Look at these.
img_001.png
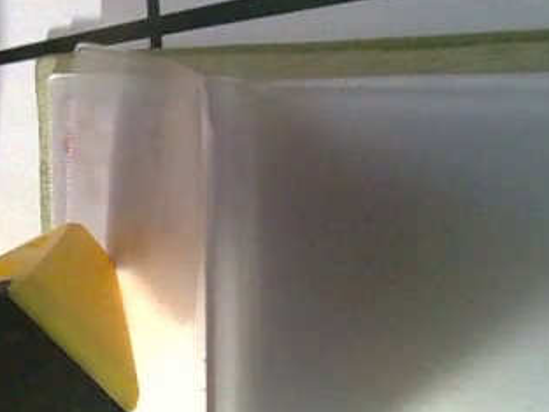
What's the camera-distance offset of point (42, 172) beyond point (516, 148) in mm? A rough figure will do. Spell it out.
Eighty-three millimetres
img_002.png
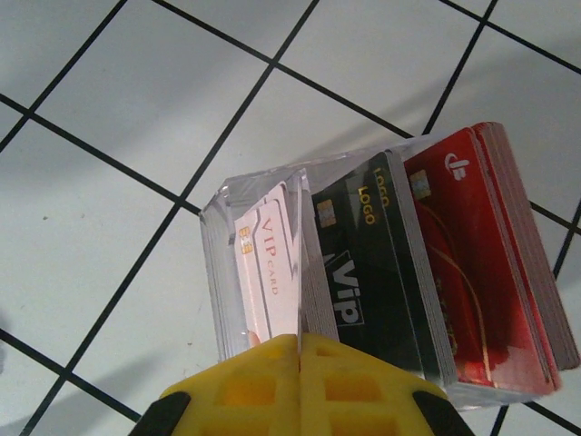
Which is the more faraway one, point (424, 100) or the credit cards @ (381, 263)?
Point (424, 100)
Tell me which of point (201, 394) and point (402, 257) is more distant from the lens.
Point (402, 257)
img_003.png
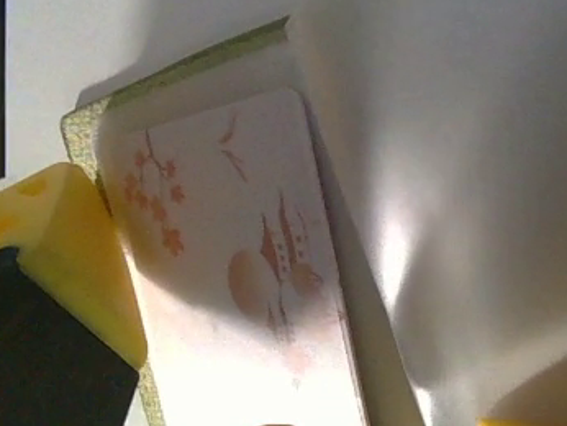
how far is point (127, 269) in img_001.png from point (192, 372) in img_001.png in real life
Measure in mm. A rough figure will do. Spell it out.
Twenty-eight millimetres
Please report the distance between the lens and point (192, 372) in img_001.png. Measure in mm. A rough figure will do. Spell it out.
One hundred forty-three millimetres
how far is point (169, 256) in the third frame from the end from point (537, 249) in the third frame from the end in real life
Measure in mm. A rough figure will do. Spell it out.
Seventy-five millimetres
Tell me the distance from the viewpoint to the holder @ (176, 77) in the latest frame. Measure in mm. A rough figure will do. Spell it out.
One hundred twenty-three millimetres
